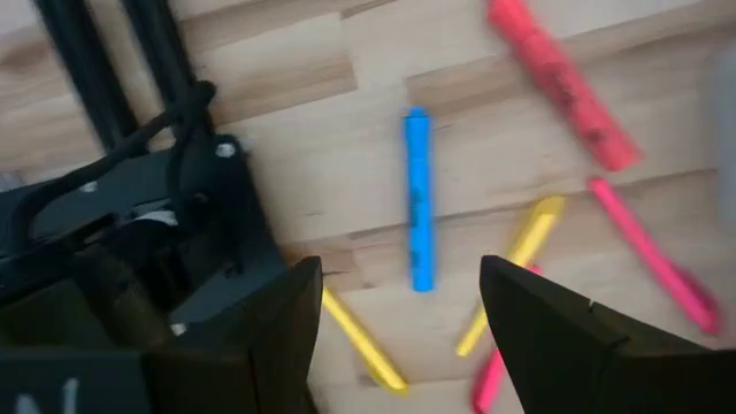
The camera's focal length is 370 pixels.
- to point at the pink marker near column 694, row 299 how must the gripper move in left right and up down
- 198 millimeters to the right and 80 millimeters down.
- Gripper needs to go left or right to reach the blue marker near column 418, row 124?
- Right.
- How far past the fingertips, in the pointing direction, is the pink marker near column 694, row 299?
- 109 millimeters.
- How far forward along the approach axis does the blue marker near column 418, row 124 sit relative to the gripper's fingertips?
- 127 millimeters.
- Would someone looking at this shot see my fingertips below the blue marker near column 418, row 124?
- Yes.
